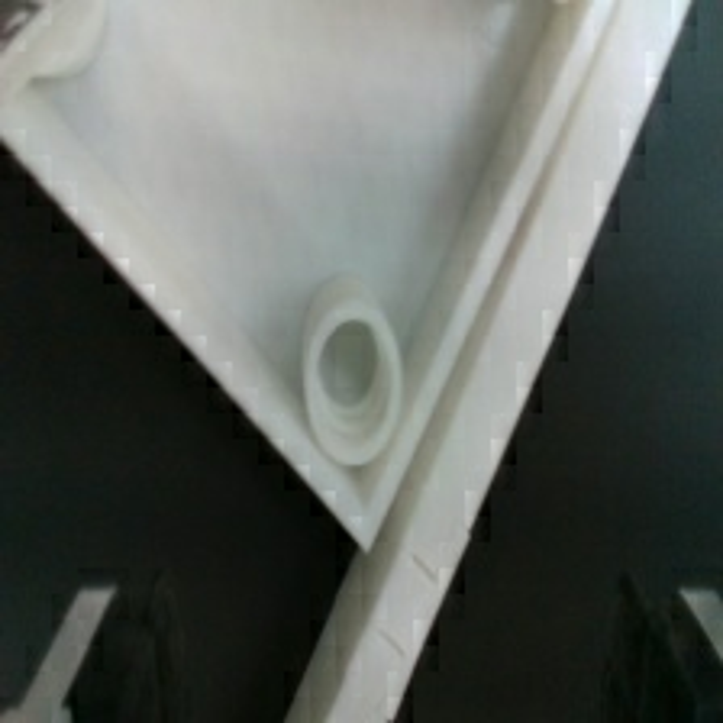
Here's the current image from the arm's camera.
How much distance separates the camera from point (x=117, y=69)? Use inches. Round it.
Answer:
6 in.
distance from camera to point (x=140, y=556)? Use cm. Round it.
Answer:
19 cm.
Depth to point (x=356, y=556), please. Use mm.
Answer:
206 mm.
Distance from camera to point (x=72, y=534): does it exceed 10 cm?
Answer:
Yep.
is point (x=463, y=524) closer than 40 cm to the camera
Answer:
Yep.
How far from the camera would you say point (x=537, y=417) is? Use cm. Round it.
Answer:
21 cm.
